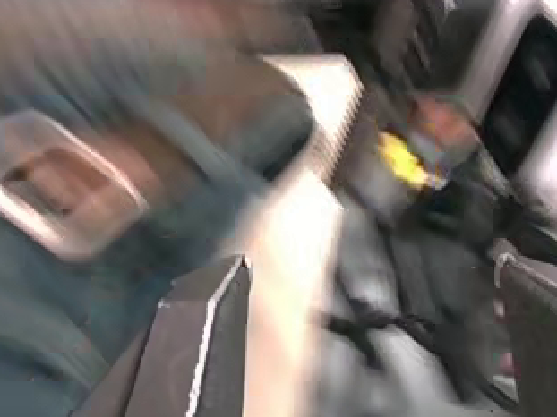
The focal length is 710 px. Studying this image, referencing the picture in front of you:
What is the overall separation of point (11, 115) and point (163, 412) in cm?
19.2

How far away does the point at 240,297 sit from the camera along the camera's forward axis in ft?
0.316

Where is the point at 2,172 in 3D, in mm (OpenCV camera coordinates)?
(-85, -11, 222)

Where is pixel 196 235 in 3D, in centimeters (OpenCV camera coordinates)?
(-3.2, 1.1, 27.8)

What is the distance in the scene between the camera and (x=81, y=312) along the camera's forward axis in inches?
9.29

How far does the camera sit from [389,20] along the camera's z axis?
0.198 metres

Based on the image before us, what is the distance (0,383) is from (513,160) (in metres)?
0.155

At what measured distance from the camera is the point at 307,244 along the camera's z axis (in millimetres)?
405

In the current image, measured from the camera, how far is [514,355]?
9.7 centimetres

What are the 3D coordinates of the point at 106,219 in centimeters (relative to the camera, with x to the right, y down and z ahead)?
(-5.8, 0.4, 24.4)

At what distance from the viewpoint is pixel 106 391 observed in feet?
0.231

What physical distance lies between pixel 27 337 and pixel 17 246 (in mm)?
28

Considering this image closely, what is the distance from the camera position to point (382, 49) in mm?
200

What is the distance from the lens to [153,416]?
0.066 m

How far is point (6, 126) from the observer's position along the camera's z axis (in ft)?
0.763
